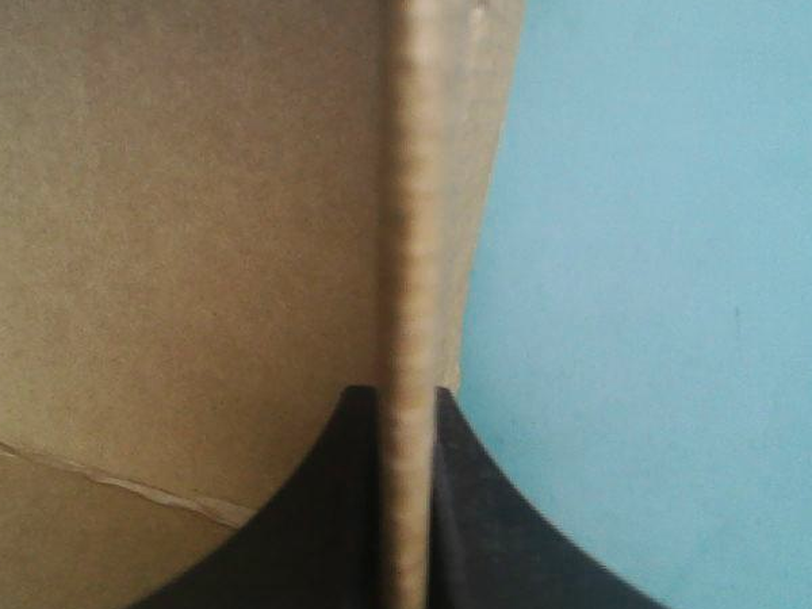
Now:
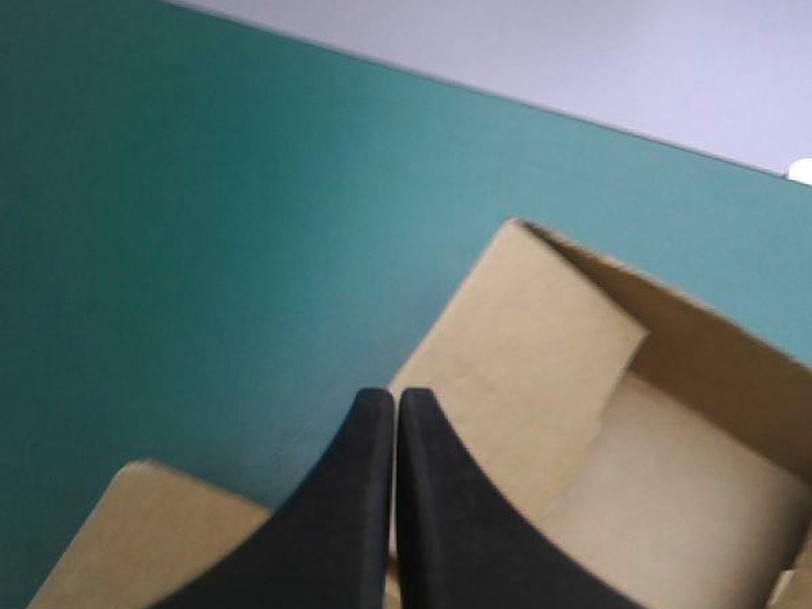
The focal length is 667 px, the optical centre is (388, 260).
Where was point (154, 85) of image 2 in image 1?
out of view
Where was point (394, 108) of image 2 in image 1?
out of view
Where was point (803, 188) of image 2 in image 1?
out of view
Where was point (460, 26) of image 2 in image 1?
out of view
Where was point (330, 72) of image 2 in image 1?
out of view
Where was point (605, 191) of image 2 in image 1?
out of view
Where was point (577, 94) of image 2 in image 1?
out of view
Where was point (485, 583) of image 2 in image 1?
on the gripper
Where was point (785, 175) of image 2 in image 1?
out of view
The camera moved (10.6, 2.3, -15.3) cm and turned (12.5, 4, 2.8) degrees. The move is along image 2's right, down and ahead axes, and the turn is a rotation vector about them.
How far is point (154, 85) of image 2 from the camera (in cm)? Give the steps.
Match in image 1: out of view, so can't triangulate
Estimated depth ~ 54.0 cm
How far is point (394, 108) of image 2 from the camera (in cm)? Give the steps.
Match in image 1: out of view, so can't triangulate
Estimated depth ~ 53.2 cm
